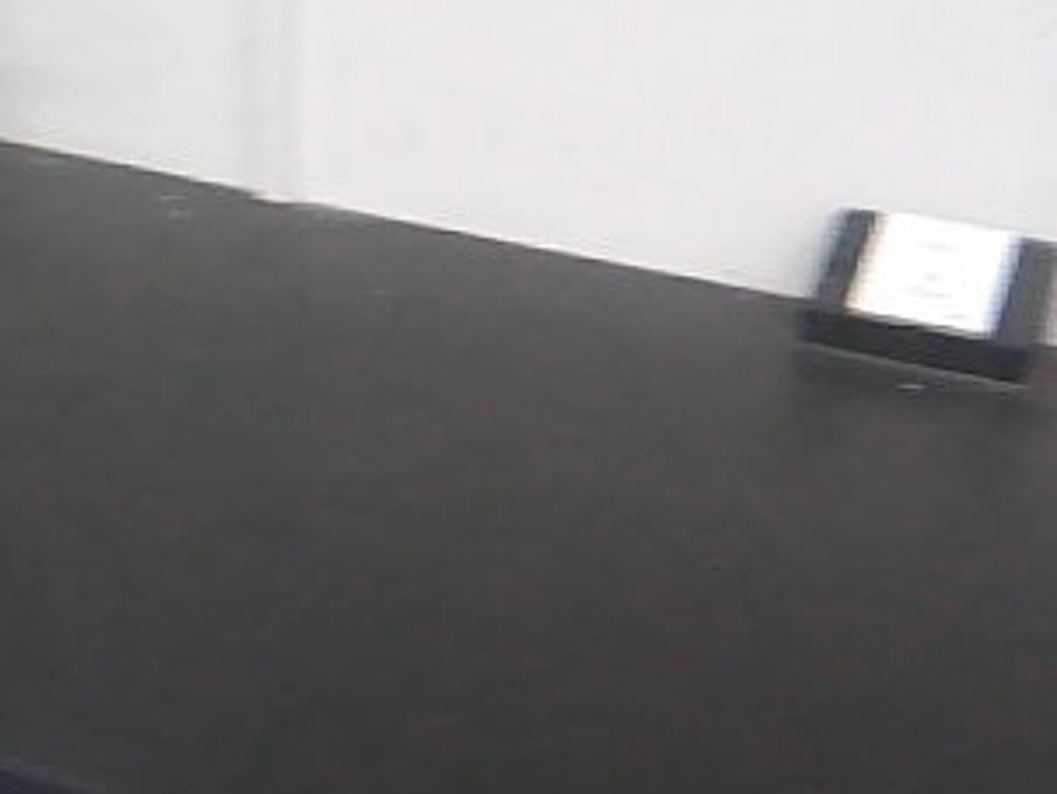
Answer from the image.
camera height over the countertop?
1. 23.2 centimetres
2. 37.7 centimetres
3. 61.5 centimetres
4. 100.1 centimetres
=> 2
